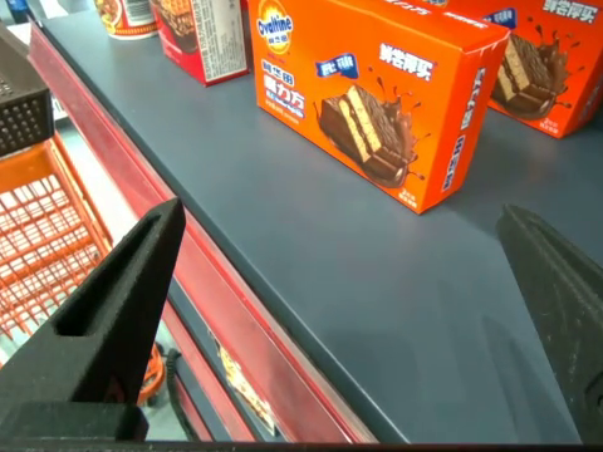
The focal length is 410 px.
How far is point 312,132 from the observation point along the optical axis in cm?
28.0

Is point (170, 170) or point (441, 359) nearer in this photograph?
point (441, 359)

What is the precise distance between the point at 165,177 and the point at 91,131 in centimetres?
13.6

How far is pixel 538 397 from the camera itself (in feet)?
0.53

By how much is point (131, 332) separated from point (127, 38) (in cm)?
43.1

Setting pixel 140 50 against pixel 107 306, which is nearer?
pixel 107 306

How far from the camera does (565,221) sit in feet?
0.75

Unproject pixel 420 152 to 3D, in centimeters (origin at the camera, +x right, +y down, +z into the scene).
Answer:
(6.2, -3.8, 21.3)

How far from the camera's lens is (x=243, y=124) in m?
0.31

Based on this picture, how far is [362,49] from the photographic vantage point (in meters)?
0.21

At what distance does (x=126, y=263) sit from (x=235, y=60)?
0.973 feet

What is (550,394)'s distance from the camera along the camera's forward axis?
163 mm

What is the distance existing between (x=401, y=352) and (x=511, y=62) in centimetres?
23.0

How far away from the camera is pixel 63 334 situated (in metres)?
0.08

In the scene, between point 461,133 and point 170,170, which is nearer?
point 461,133

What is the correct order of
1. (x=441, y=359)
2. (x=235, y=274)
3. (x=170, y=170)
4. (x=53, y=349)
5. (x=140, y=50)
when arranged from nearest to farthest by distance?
(x=53, y=349) < (x=441, y=359) < (x=235, y=274) < (x=170, y=170) < (x=140, y=50)

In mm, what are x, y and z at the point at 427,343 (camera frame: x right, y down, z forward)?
(57, 53, 182)

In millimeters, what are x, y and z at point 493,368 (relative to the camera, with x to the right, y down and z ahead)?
(82, 61, 172)

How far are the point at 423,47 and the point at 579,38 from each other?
14.0 centimetres

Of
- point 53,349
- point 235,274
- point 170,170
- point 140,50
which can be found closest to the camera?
point 53,349

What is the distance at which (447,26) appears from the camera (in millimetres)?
183

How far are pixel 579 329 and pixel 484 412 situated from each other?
93mm

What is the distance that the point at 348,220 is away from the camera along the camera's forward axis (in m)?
0.24
